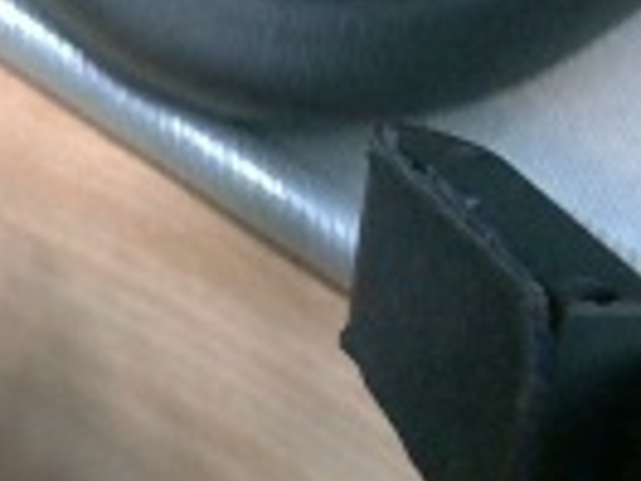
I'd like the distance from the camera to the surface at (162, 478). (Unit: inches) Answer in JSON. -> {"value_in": 4.7}
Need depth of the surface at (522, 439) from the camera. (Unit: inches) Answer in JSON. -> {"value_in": 3.1}
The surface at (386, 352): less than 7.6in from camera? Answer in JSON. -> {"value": true}
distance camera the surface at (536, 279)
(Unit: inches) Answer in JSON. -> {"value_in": 3.0}
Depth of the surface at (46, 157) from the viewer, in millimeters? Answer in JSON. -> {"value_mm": 132}
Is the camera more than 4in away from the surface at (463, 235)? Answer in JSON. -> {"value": false}
